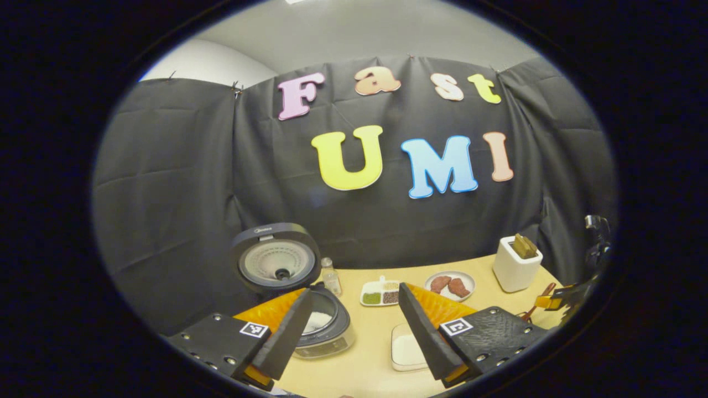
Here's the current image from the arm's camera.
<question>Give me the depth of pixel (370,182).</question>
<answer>32.4 in</answer>
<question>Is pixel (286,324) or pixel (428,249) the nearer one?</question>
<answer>pixel (286,324)</answer>
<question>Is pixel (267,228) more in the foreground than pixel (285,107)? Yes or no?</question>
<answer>yes</answer>
